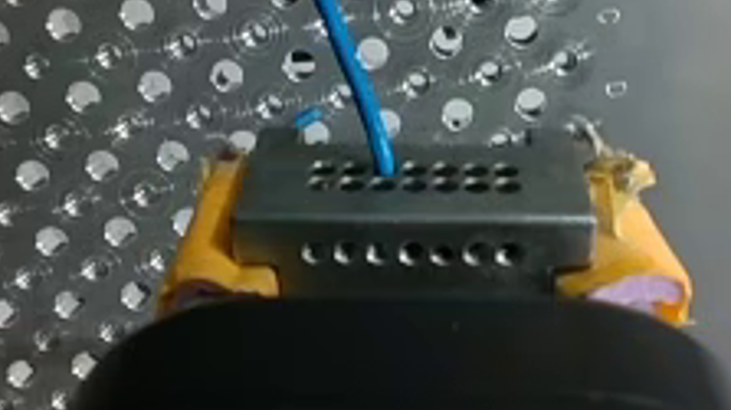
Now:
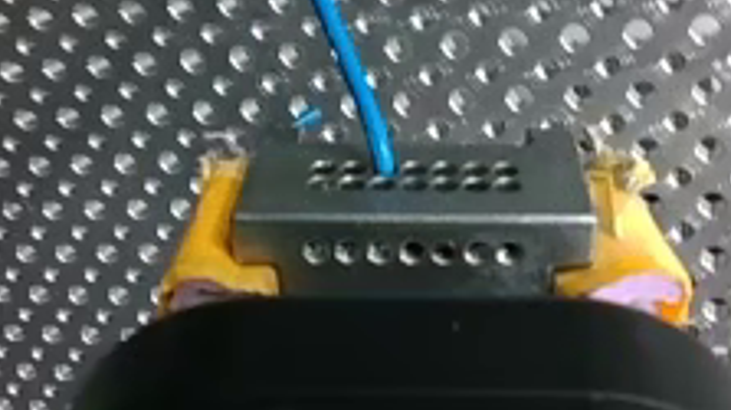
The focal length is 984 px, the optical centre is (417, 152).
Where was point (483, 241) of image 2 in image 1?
moved
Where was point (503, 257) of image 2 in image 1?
moved
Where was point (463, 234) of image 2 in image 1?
moved
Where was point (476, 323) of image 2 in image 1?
on the gripper
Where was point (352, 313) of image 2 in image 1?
on the gripper
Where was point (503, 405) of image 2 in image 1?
on the gripper
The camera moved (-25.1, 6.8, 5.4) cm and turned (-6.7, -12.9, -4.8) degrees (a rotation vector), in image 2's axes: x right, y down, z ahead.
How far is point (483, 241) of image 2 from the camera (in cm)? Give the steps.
Same point in image 1: it moved, so can't triangulate
Depth ≈ 11.6 cm
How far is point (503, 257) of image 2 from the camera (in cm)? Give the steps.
Same point in image 1: it moved, so can't triangulate
Depth ≈ 11.7 cm
